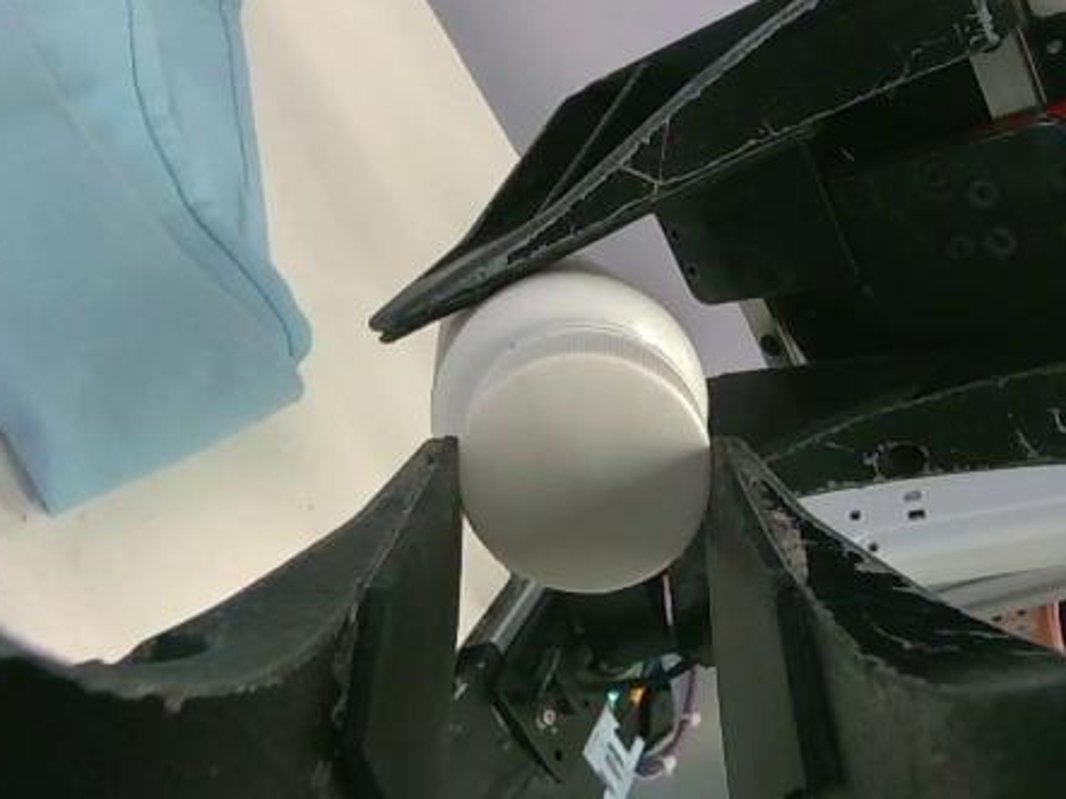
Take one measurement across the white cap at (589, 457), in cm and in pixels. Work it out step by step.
Physical size ≈ 5.3 cm
Endpoints: (522, 283), (638, 581)
Size in pixels = √((638 - 522)² + (581 - 283)²) = 320 px
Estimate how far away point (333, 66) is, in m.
0.583
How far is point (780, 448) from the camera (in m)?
0.181
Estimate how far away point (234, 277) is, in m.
0.411
